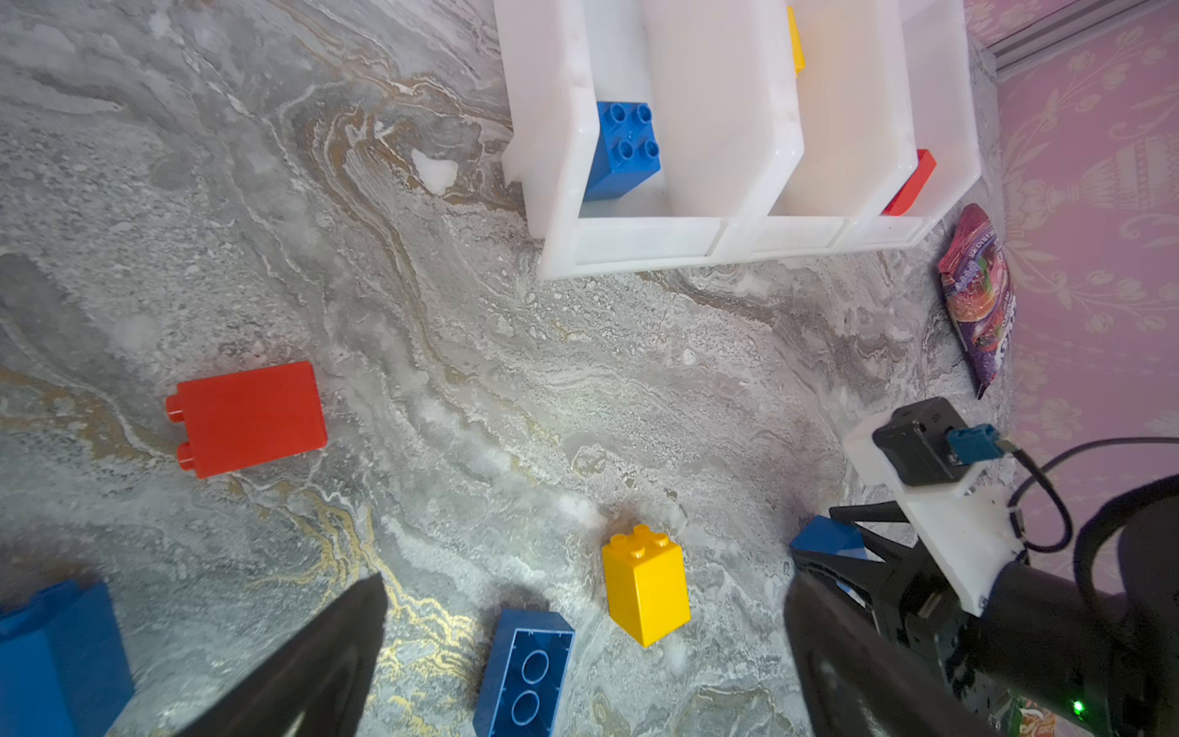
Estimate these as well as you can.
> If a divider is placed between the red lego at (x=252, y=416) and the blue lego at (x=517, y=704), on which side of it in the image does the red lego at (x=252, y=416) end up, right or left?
left
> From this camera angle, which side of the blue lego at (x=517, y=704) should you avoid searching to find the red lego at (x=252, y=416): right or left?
right
